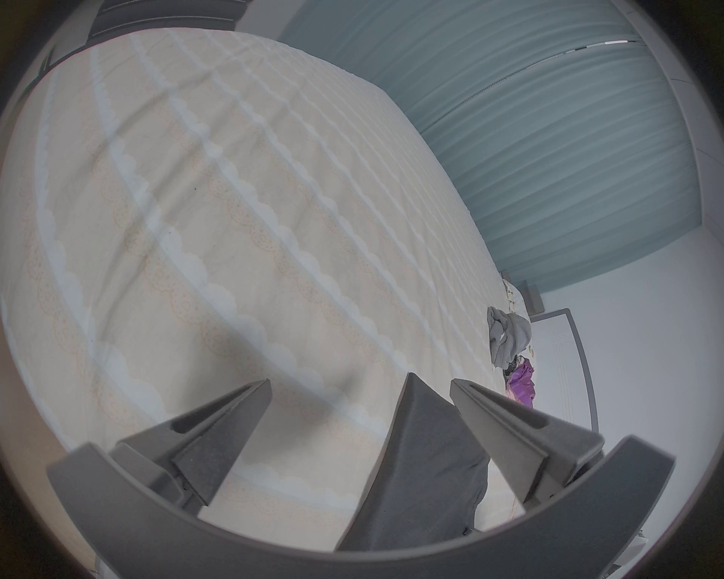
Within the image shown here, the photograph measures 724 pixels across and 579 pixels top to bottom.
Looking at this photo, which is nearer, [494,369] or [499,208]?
[494,369]

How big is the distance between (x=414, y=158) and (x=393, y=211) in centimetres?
40.8

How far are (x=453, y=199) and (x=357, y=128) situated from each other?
2.009 ft

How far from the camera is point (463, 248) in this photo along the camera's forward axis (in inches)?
23.30

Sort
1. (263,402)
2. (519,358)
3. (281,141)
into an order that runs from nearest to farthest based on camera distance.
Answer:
(263,402) → (281,141) → (519,358)

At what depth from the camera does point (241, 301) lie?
0.396 ft

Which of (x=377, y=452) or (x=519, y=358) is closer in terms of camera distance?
(x=377, y=452)

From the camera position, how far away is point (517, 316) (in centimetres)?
53.6

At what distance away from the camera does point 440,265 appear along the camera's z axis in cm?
38.5

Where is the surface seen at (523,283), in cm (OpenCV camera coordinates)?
(152.0, -6.3, 149.9)

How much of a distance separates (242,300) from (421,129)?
5.173ft

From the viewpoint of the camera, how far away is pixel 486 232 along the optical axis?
1375 mm

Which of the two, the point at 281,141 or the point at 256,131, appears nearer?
the point at 256,131

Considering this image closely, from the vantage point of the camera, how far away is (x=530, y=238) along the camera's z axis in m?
1.222

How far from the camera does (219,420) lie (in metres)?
0.050

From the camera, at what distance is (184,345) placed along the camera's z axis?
8.8 centimetres

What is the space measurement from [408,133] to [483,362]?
0.900m

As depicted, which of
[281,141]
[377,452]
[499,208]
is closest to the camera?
[377,452]

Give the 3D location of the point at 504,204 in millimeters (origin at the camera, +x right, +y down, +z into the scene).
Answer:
(1071, -632, 1179)

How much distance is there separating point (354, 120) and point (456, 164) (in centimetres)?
120.3

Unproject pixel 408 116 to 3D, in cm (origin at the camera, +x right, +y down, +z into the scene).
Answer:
(33.6, -121.1, 106.5)

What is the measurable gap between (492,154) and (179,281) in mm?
1648

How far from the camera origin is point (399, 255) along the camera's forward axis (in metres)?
0.279
